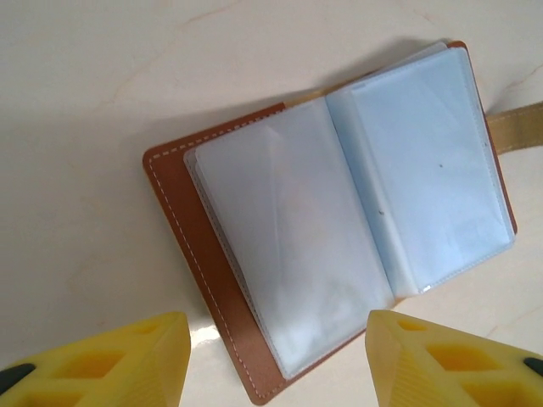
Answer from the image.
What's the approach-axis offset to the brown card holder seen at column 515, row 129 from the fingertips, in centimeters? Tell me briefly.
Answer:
Around 9.8 centimeters to go.
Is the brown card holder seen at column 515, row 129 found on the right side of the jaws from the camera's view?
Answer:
yes
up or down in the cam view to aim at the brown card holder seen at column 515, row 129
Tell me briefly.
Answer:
Direction: up.
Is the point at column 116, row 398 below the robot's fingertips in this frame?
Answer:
Yes.
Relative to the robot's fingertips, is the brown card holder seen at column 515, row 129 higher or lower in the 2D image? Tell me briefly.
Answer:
In the 2D image, the brown card holder seen at column 515, row 129 appears higher than the robot's fingertips.
